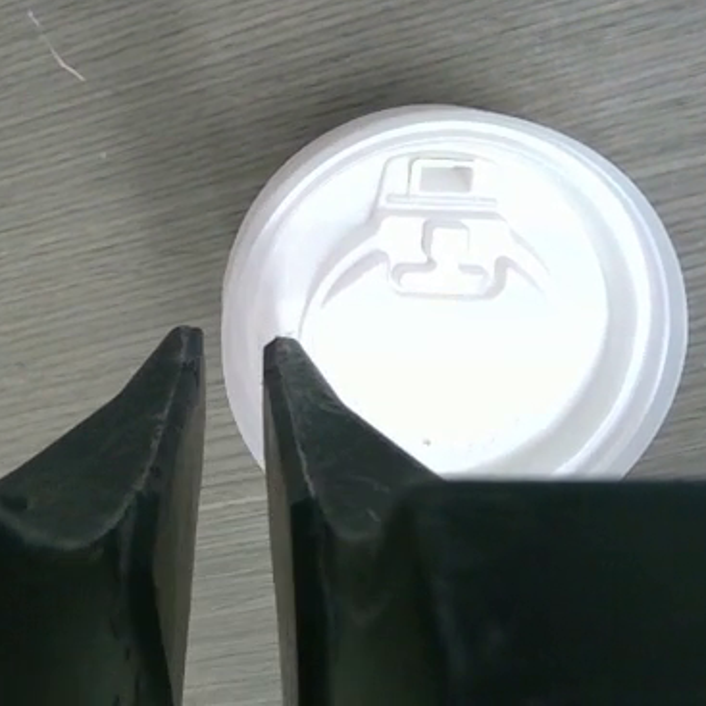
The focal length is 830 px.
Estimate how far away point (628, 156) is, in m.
0.196
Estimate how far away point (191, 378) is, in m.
0.125
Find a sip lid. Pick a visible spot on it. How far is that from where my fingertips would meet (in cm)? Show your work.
Where the fingertips would meet: at (231, 356), depth ≈ 14.9 cm
Sip lid: at (453, 252), depth ≈ 16.4 cm
Ahead = object depth - fingertip depth = 16.4 - 14.9 = 1.5 cm
Right of the fingertips ≈ 4.3 cm
Down from the fingertips ≈ -1.8 cm
Total distance = √(ahead² + right² + down²) = √(1.5² + 4.3² + (-1.8)²) = 4.9 cm
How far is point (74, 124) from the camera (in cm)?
20.4
